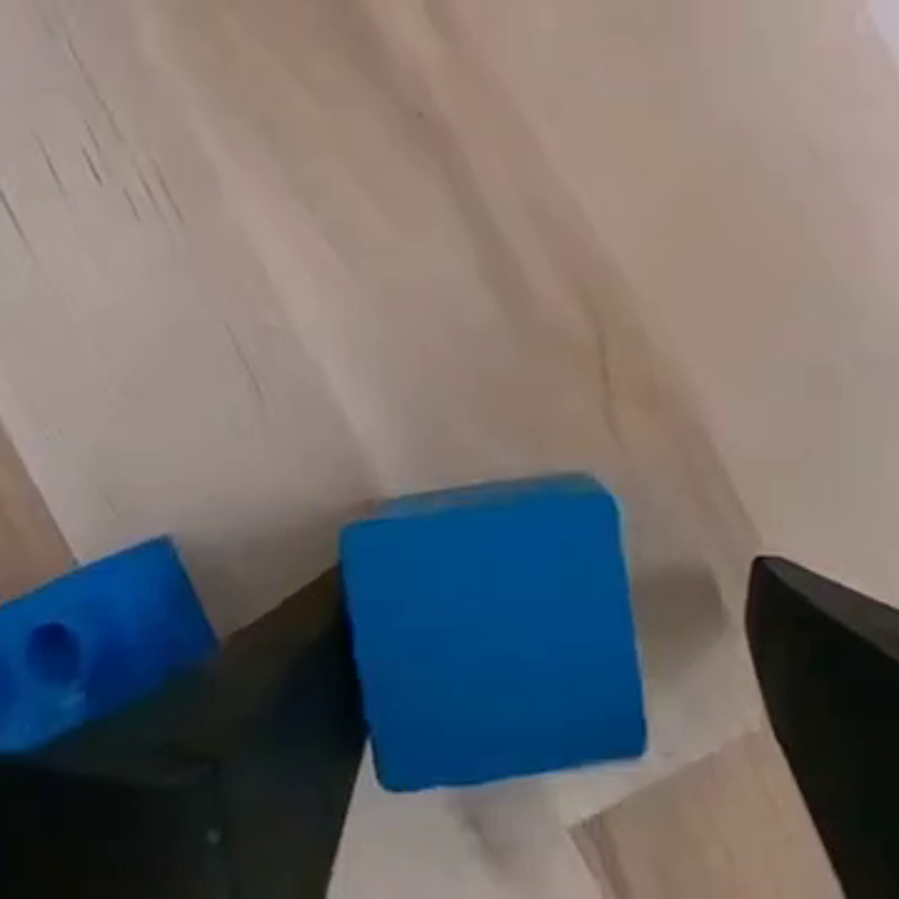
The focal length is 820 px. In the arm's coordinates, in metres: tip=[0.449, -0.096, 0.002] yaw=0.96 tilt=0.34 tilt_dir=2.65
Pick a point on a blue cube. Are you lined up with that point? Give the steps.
Blue cube: at (495, 633)
Where the gripper would land: (577, 590)
Gap right in the image ≈ -0.010 m
Gap up in the image ≈ -0.001 m
Image right, in the arm's axes = (cos(yaw), sin(yaw)) = (cos(0.96), sin(0.96)) = (0.574, 0.819)
Image up, in the arm's axes = (-sin(yaw), cos(yaw)) = (-0.819, 0.574)
Move = gap right × image right + gap up × image up = -0.010 × (0.574, 0.819) + (-0.001) × (-0.819, 0.574) = (-0.005, -0.009) m
Target = tip + move = (0.449, -0.096) + (-0.005, -0.009) = (0.444, -0.105) m
Length of the move = √((-0.005)² + (-0.009)²) = 0.010 m
Lined up (within 0.02 m)? 0.010 < 0.02, so yes
